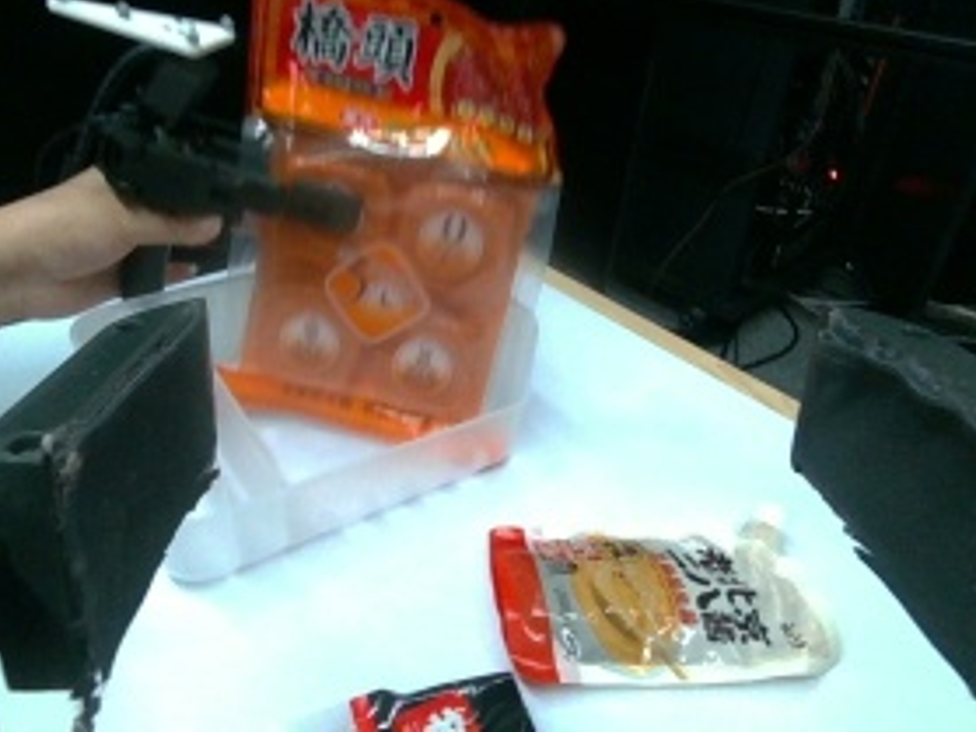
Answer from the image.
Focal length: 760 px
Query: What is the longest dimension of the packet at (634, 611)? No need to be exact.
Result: 16 centimeters
